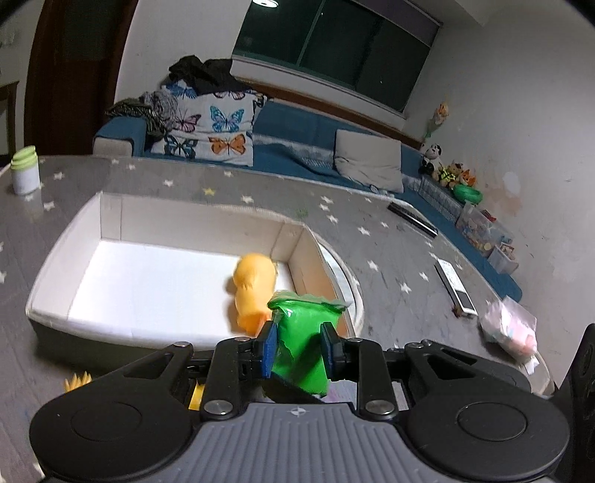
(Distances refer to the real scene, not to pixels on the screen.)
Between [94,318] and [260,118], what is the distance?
1806 mm

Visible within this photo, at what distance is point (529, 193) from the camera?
60.08 inches

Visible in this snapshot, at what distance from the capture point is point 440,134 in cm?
229.7

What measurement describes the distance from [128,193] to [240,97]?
1336 millimetres

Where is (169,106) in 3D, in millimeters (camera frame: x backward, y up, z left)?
(-1228, 855, 717)

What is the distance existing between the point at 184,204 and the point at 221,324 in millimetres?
150

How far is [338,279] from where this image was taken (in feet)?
1.39

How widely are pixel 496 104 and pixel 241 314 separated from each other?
2.71 metres

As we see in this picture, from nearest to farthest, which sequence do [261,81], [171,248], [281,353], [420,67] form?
1. [281,353]
2. [171,248]
3. [261,81]
4. [420,67]

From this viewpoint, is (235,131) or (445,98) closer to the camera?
(235,131)

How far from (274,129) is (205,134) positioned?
1.831 feet

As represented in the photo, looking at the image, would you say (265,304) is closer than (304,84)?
Yes

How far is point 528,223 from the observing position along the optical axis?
1558 mm

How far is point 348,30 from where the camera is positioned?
201.5 centimetres

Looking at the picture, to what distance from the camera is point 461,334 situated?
405mm

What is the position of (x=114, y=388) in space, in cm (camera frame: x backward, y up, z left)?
(-5.8, -3.5, 5.2)

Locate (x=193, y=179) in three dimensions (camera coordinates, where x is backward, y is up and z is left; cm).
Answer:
(-51.4, 16.6, 21.4)

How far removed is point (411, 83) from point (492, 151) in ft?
4.57

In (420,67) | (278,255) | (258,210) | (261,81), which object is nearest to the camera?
(278,255)

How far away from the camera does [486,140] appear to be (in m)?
1.84

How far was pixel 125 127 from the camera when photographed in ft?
3.30

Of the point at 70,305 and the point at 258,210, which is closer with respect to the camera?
the point at 70,305

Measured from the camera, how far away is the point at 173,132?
4.325ft
